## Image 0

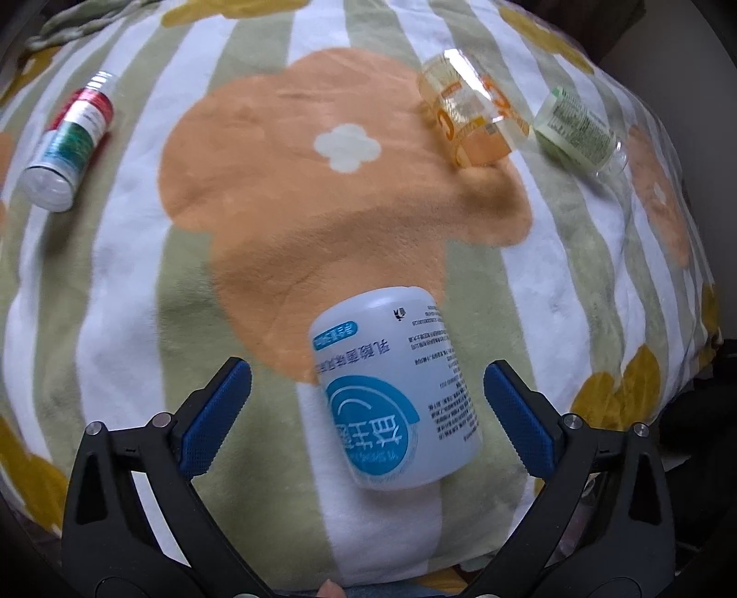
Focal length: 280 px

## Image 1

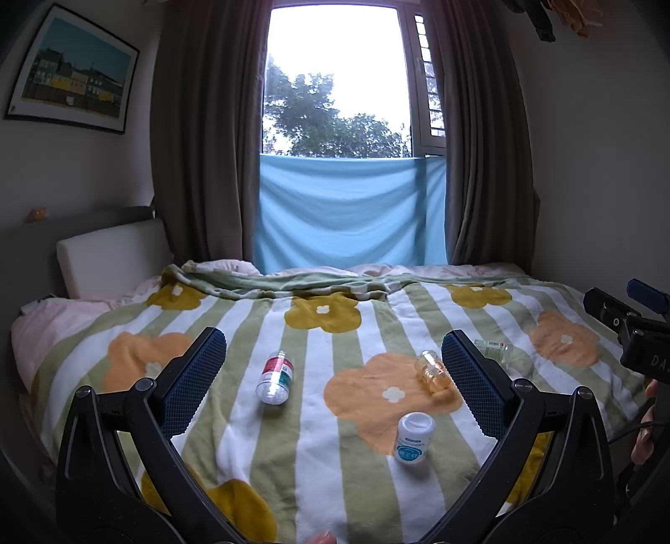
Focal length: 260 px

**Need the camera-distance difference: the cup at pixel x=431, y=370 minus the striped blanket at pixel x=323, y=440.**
11.5 cm.

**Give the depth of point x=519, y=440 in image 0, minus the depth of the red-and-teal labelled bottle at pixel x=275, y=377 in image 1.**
-40.6 cm.

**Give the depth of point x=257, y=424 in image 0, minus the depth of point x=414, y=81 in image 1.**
-101.3 cm.

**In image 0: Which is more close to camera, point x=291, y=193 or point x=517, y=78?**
Point x=291, y=193.

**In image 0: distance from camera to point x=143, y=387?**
11.4 cm.

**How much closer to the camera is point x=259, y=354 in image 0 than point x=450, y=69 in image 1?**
80.4 cm.

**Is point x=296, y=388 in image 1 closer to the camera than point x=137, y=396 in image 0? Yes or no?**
No.

